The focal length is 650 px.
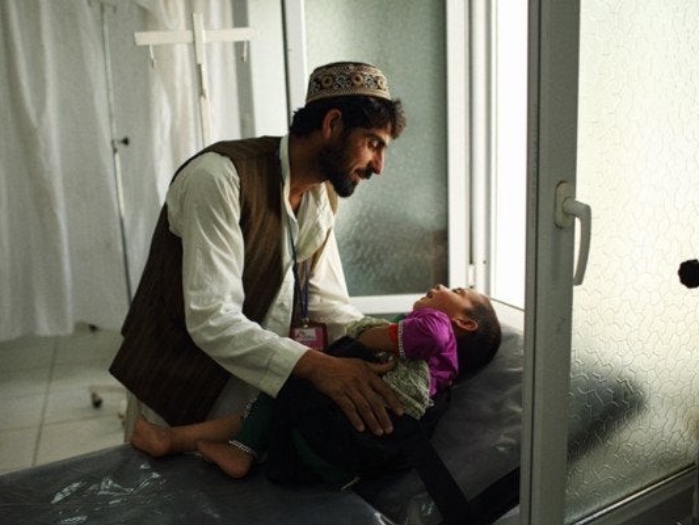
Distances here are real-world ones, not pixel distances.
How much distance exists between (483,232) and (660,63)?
72.1 inches

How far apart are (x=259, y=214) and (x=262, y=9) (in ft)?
5.37

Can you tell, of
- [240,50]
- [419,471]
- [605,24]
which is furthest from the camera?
[240,50]

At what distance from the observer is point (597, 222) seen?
1013 millimetres

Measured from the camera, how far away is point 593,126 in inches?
37.6

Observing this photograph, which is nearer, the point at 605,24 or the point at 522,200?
the point at 605,24

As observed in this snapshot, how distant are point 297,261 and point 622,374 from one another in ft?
2.73

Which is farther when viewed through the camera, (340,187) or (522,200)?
(522,200)

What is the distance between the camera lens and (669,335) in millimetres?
1201

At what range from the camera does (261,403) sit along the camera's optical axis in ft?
4.62

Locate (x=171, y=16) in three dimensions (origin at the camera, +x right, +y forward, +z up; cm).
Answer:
(-78, 280, 107)

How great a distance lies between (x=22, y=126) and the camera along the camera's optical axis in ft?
9.74

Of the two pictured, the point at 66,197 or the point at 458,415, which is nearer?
the point at 458,415

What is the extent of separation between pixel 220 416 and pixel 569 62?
114 centimetres

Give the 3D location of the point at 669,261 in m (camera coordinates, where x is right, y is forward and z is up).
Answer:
(0.57, 1.16, 0.00)

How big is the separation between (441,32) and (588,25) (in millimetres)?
1929

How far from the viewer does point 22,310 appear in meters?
3.08

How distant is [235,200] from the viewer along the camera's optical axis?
1466 millimetres

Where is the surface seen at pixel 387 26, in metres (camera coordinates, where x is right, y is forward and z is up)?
(0.16, 2.70, 0.98)

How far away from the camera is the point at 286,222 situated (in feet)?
5.19

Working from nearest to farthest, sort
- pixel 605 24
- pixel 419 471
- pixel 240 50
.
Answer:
pixel 605 24, pixel 419 471, pixel 240 50

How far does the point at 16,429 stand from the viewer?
2.68m

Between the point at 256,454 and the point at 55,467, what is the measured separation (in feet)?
1.36
